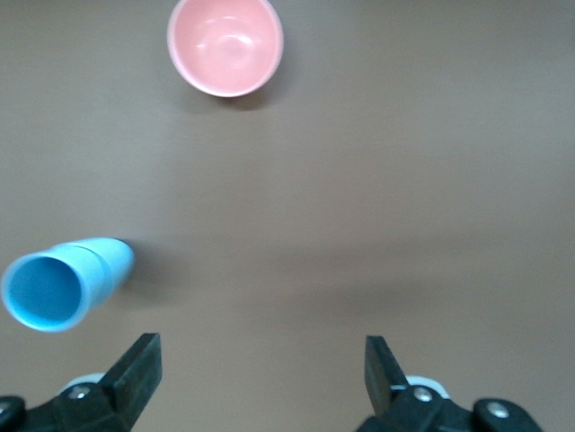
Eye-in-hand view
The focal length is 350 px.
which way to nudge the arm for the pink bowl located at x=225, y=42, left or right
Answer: Left.
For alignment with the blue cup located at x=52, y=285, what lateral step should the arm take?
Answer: Left by 25.4cm.
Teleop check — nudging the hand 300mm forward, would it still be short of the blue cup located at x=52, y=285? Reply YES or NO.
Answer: NO.
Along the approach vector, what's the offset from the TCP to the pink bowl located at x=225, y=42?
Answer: Around 33.9cm.
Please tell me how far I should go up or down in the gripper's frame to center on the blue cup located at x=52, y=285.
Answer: Down by 4.3cm.
